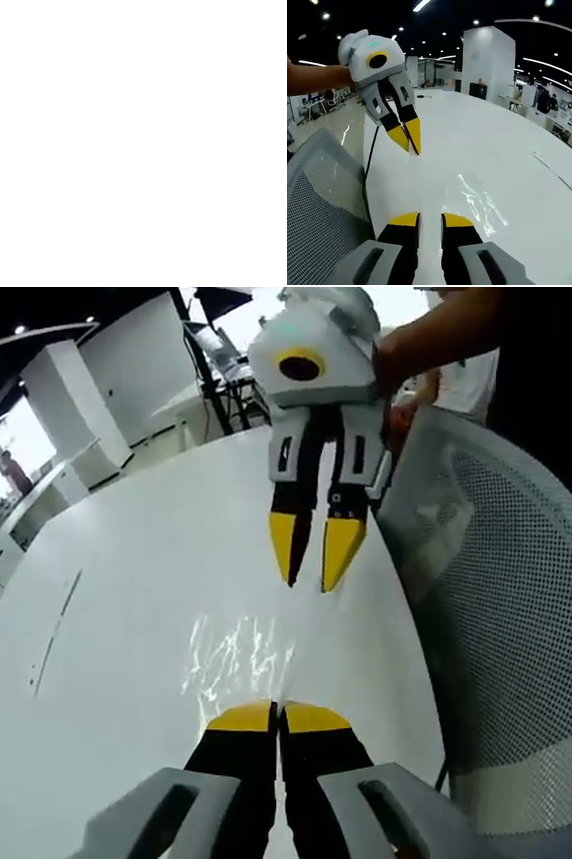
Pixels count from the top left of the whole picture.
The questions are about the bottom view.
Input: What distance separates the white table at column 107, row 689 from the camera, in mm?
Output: It's roughly 284 millimeters from the lens.
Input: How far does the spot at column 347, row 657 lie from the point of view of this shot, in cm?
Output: It's 25.2 centimeters away.
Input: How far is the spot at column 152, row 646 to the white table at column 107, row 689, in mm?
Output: The distance is about 92 millimeters.
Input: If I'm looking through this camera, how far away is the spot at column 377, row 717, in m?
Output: 0.207 meters from the camera.
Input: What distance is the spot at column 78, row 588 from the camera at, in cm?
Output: Depth: 45.3 centimeters.
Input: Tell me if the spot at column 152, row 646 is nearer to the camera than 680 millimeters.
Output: Yes
